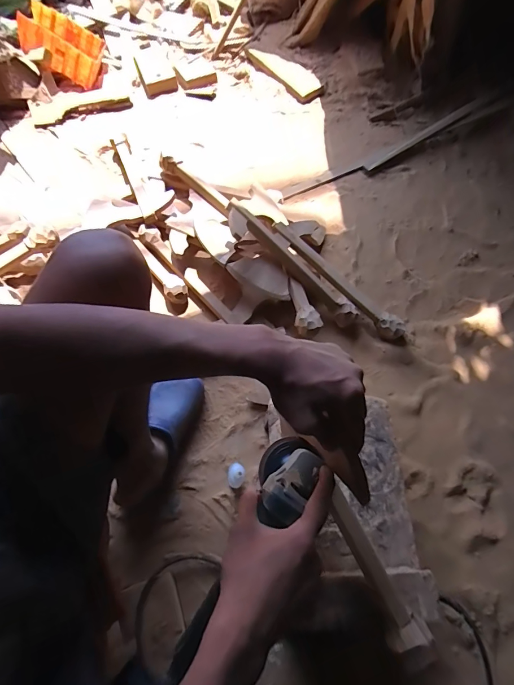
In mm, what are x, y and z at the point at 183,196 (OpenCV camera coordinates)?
(-201, -403, 982)

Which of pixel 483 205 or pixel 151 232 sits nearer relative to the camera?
pixel 151 232

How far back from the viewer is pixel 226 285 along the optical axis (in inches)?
36.82

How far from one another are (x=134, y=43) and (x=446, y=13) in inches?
40.10

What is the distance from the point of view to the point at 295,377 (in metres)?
0.335

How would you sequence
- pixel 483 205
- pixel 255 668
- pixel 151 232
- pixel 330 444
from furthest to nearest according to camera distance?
pixel 483 205 → pixel 151 232 → pixel 330 444 → pixel 255 668

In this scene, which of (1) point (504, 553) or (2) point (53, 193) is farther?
(2) point (53, 193)

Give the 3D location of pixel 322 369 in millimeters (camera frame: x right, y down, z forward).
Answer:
(62, 26, 342)

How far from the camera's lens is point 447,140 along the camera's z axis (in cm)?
106.6

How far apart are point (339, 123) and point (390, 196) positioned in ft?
1.053

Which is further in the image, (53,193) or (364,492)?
(53,193)

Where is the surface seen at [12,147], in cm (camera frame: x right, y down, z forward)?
(-72.6, -57.9, 106.1)

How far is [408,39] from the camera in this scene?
1.105 metres

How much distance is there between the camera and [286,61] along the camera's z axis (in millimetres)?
1168

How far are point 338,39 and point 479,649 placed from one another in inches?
66.10

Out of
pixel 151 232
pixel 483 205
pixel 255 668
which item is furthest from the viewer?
pixel 483 205

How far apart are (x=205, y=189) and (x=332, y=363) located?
0.753 m

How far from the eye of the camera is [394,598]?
18.49 inches

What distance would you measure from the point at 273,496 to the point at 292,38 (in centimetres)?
143.8

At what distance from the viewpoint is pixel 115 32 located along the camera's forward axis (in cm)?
129.7

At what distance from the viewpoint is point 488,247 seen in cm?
92.5

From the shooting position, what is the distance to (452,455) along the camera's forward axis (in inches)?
29.46

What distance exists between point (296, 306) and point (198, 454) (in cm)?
37.8
